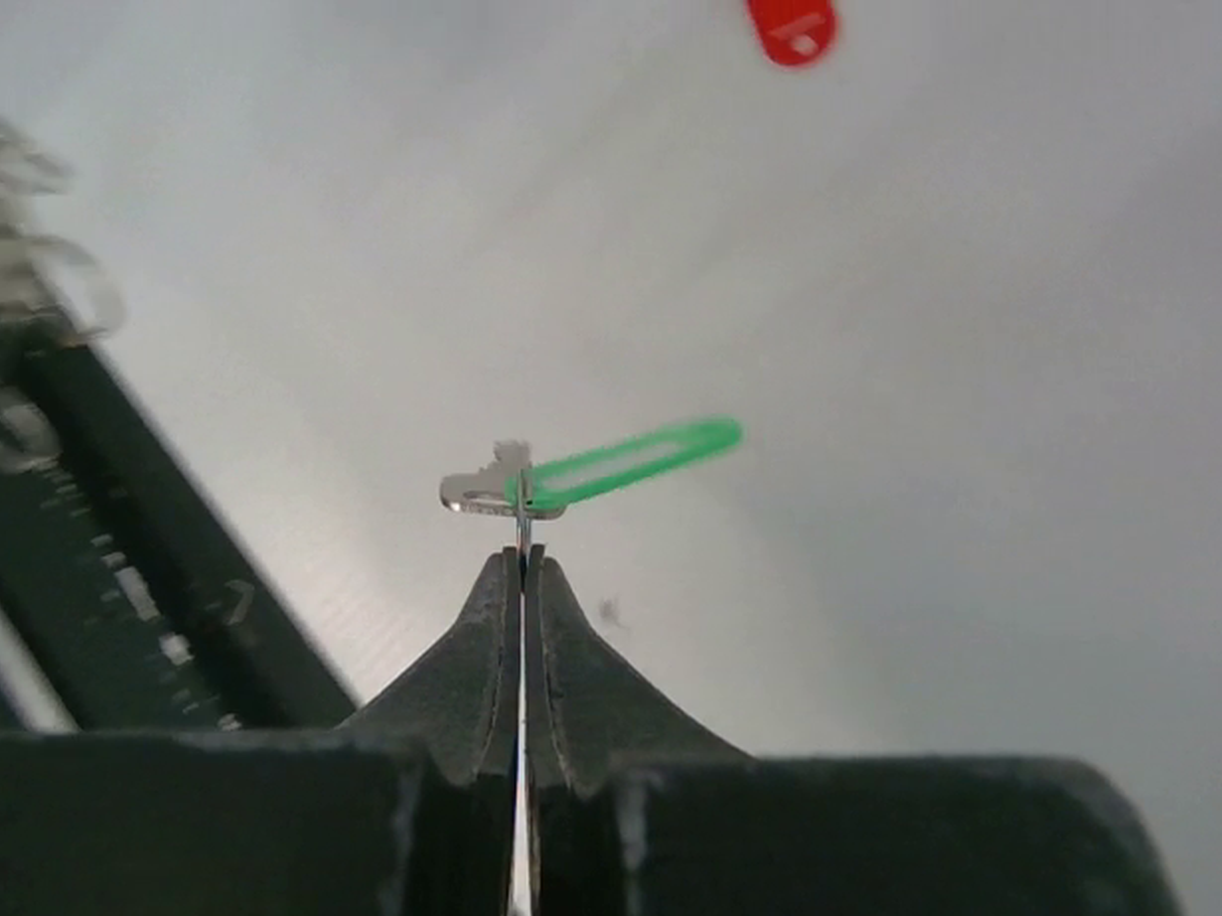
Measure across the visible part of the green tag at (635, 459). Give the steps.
Physical span ≈ 6.3 cm
Opposite edges: (532, 491), (741, 428)
Span in pixels = sqrt((741 - 532)^2 + (491 - 428)^2) = 218 px
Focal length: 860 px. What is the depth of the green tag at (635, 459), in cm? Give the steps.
Distance from the camera = focal length * physical span / span in pixels = 860 * 6.3 / 218 = 24.9 cm
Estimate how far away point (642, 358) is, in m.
0.25
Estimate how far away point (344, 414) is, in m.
0.27
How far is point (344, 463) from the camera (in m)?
0.27
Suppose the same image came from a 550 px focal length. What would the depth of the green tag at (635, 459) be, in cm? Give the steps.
Distance from the camera = focal length * physical span / span in pixels = 550 * 6.3 / 218 = 15.9 cm
